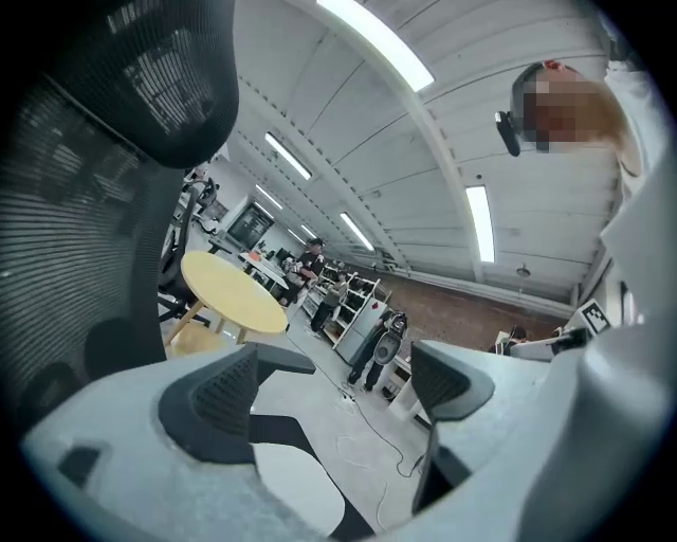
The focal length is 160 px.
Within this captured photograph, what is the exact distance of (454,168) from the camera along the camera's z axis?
1.37 m

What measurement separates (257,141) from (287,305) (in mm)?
3967

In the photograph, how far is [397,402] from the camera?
198.5cm

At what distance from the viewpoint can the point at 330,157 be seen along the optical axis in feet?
8.31

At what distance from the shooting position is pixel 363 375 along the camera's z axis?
2675 mm

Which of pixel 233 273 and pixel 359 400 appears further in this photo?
pixel 359 400

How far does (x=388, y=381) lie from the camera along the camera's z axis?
2.61 meters

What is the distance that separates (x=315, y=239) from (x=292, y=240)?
354.5 cm

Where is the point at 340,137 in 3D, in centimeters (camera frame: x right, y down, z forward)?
(1.4, -194.6, 202.1)

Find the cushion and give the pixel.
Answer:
[296,489]

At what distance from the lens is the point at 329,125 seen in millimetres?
1911

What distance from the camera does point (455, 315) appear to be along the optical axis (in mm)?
2642

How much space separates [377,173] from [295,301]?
2.44 metres

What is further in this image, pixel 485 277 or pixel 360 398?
pixel 485 277

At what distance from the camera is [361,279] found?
4232 mm

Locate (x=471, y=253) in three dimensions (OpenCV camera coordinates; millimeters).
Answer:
(2064, -187, 2063)

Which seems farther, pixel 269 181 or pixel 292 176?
pixel 269 181

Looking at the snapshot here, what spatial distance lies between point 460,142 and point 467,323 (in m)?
2.89
